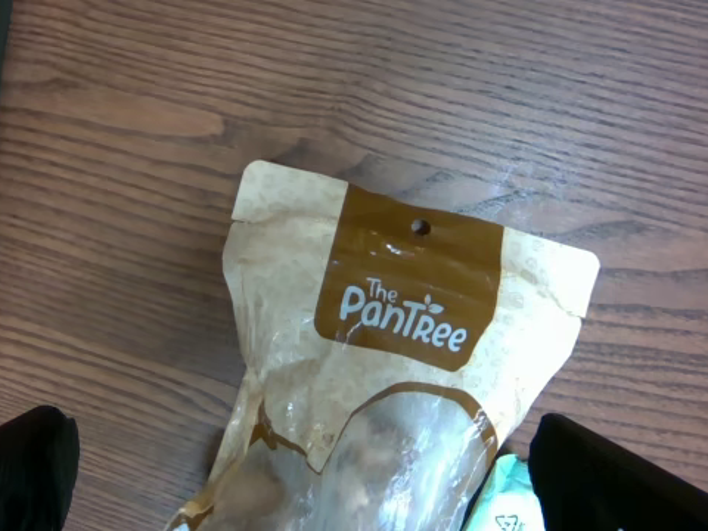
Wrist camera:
Query: Should the TCP slide left or right to align with the brown PanTree pouch located at (409, 304)? Format: JSON
Result: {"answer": "right"}
Query: Give the along-axis distance from the fingertip plane to the brown PanTree pouch located at (409, 304). Measure in m. Format: JSON
Result: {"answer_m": 0.087}
